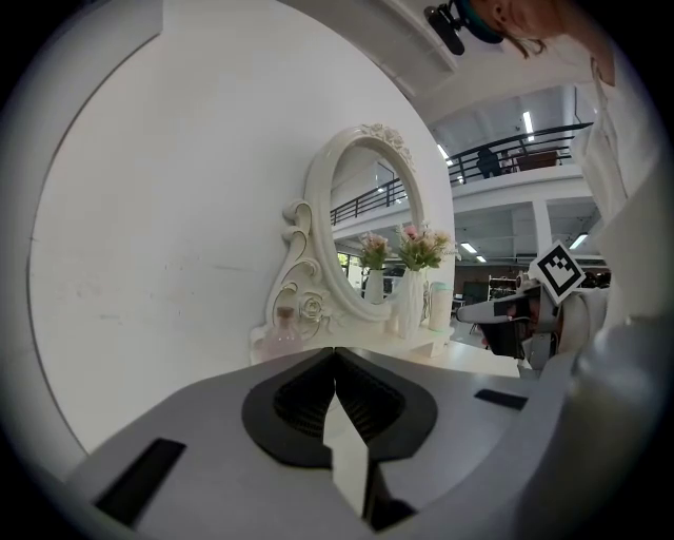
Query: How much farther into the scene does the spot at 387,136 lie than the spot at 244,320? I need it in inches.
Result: 6.4 in
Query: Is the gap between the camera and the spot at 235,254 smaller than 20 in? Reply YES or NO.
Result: YES
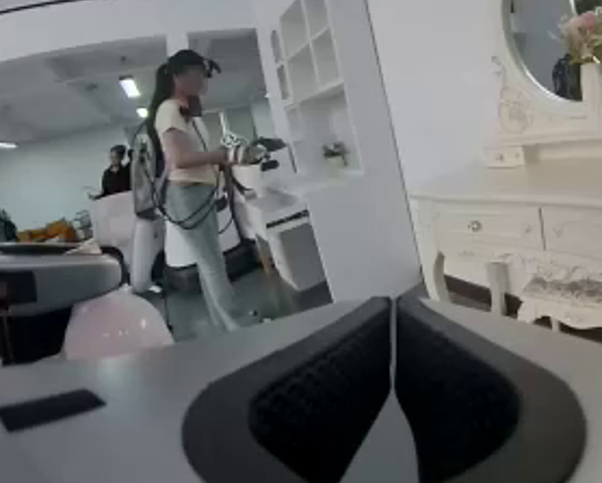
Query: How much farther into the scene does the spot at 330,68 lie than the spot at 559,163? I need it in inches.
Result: 33.8 in
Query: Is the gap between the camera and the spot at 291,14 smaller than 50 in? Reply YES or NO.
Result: NO
